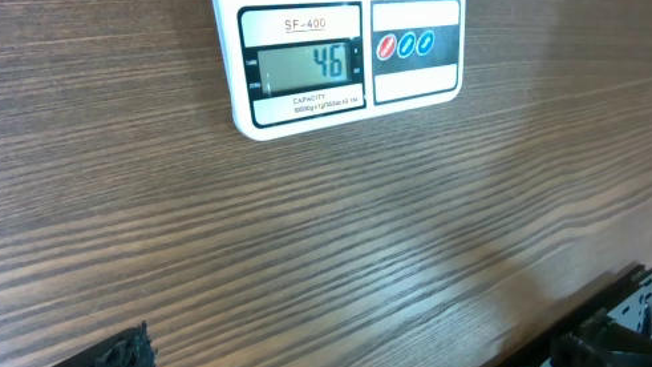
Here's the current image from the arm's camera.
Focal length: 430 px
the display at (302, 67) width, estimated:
1.9 centimeters
